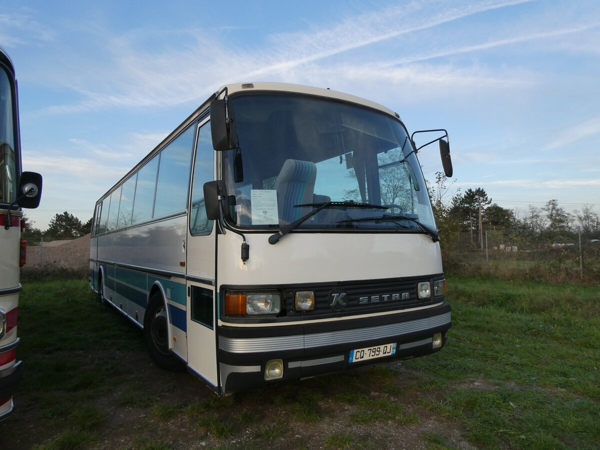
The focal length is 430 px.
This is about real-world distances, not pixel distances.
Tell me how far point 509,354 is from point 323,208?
3.77 metres

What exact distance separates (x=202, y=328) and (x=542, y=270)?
11814mm

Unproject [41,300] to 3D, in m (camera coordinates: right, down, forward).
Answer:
(-6.94, 2.02, 11.41)

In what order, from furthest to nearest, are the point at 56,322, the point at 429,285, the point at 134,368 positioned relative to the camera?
the point at 56,322 → the point at 134,368 → the point at 429,285

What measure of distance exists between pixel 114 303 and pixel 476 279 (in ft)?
34.8

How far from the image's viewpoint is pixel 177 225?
4.51 m

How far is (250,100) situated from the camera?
3611 millimetres

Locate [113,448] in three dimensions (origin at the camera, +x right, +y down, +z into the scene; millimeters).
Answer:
(-1421, 1708, 3246)

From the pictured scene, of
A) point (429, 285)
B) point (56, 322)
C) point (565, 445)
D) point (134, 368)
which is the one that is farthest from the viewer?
point (56, 322)

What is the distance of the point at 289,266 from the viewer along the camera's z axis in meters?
3.27

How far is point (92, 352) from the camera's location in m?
6.08

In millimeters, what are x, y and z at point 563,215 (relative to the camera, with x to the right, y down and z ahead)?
(9220, -341, 14898)

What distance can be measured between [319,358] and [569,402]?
2533mm

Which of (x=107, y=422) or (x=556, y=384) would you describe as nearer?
(x=107, y=422)

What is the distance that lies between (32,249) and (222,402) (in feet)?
65.9

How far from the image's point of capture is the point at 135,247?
6398mm

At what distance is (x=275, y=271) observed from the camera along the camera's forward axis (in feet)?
10.6

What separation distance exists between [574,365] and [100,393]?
5.44 meters

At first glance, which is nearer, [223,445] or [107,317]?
[223,445]

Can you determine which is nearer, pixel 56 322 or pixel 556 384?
pixel 556 384

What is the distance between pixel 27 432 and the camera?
3.53 metres

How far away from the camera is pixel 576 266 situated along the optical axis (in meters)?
12.0

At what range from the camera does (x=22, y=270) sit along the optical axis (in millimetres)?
16531
